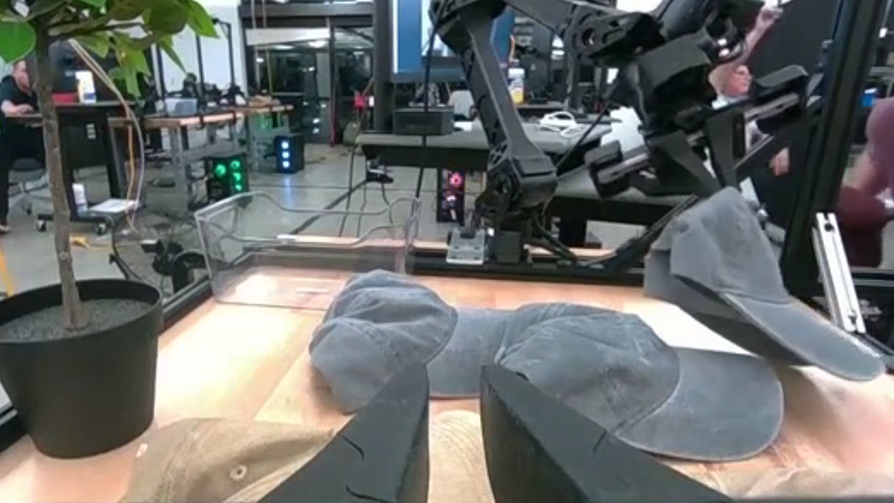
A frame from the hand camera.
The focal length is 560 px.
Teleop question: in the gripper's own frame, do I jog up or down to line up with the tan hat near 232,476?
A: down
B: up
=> A
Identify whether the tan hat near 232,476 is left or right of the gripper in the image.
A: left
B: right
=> A
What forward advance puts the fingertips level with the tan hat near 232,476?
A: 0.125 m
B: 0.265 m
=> A
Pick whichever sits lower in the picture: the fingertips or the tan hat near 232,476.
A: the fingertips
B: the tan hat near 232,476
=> B
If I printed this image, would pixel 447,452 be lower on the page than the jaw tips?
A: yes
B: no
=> A
